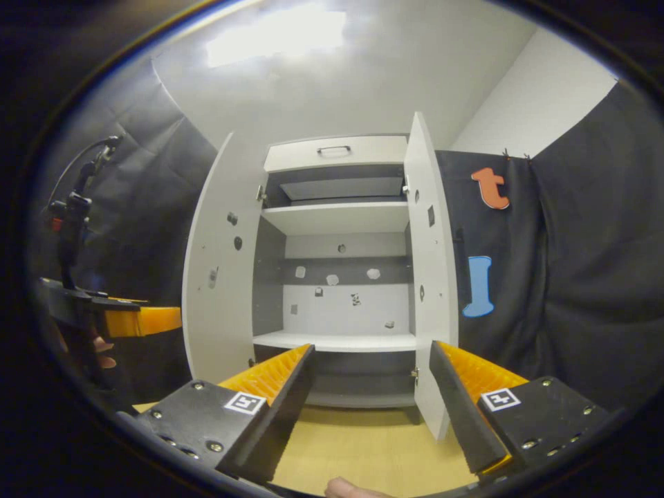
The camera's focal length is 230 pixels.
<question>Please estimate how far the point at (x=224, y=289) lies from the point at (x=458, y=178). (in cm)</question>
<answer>My estimate is 102.4 cm.</answer>
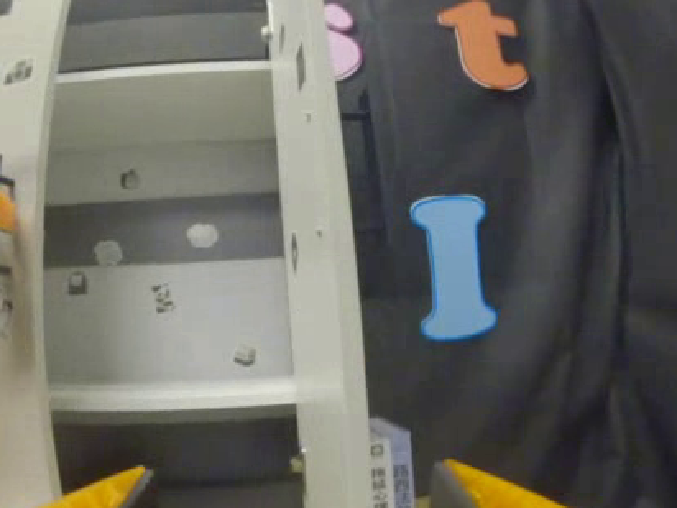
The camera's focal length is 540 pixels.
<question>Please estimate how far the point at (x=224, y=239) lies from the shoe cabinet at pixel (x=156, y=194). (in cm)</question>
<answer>My estimate is 13.0 cm.</answer>
